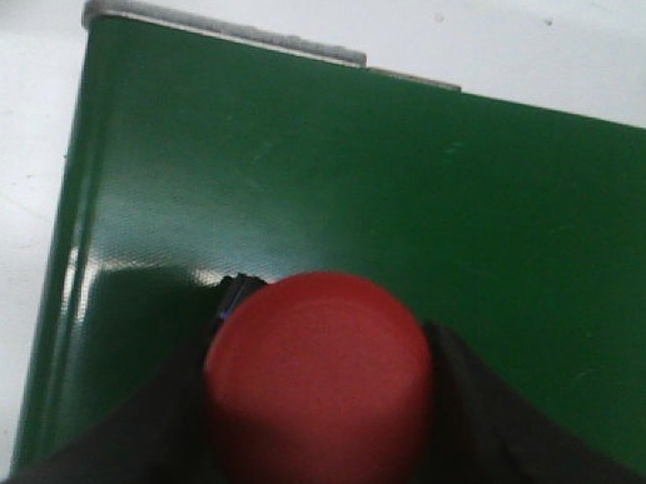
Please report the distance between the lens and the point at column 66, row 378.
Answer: approximately 15.8 cm
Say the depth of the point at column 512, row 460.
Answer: approximately 7.0 cm
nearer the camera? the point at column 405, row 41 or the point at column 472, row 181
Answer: the point at column 472, row 181
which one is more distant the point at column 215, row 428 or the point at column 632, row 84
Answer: the point at column 632, row 84
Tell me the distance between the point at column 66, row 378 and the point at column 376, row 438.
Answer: approximately 9.5 cm
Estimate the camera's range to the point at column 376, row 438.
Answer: approximately 9.7 cm
